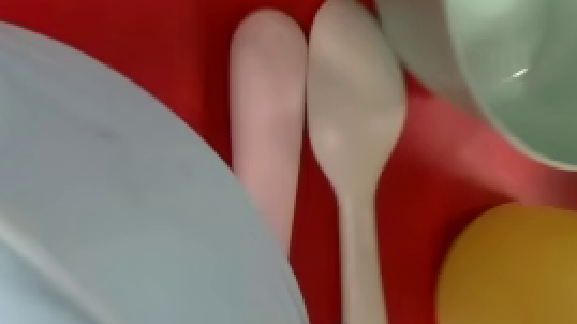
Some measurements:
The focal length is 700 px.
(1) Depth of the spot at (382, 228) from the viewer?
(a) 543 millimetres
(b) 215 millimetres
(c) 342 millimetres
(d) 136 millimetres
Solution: (b)
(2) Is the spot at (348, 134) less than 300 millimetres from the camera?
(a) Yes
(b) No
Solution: (a)
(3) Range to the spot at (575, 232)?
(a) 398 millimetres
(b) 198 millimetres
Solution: (b)
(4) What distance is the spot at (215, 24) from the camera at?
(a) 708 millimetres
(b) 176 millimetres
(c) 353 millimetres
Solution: (b)
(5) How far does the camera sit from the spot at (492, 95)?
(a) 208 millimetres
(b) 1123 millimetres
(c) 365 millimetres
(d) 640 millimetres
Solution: (a)
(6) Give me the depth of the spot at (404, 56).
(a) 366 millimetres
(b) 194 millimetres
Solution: (b)
